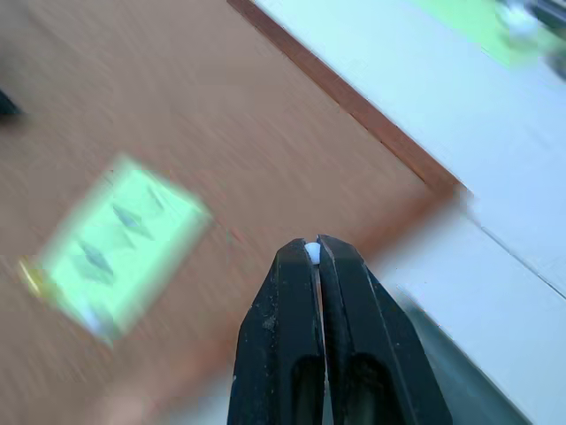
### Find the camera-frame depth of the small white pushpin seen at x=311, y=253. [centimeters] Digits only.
8.9

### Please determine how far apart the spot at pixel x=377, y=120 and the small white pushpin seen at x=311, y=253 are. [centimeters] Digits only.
17.2

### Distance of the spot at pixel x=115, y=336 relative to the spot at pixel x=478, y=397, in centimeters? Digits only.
16.7

